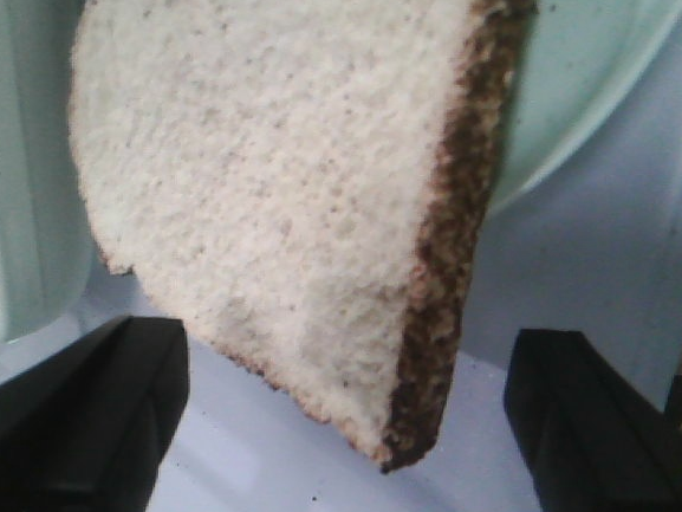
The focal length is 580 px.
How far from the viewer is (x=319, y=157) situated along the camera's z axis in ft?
0.410

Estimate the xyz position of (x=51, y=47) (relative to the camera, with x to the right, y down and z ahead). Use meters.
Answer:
(-0.096, -0.069, 0.194)

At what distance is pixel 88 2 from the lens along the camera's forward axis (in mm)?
172

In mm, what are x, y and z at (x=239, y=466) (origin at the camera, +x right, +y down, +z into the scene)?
(-42, 87, 247)

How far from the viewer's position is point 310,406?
0.133 m

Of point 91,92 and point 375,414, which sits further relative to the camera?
point 91,92

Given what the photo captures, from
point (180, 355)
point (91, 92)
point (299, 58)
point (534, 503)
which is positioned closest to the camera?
point (180, 355)

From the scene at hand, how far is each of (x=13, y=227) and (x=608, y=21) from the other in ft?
0.628

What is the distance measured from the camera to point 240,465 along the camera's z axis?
0.807 feet

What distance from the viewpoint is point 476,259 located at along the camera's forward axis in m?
0.145

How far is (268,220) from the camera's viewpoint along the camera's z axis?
5.44 inches

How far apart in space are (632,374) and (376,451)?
0.194ft

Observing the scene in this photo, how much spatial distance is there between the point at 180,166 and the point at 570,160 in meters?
0.099

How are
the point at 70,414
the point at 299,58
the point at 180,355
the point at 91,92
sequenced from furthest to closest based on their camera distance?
1. the point at 91,92
2. the point at 299,58
3. the point at 180,355
4. the point at 70,414

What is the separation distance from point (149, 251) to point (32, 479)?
0.106m

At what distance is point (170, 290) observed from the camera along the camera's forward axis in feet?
0.546

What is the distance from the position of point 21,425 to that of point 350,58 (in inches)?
3.38

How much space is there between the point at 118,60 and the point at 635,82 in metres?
0.134

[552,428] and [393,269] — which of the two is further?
[393,269]

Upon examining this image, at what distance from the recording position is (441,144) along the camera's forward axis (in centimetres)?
10.3

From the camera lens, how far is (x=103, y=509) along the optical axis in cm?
7.2

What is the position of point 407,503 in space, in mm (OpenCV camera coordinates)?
(21, 77, 186)
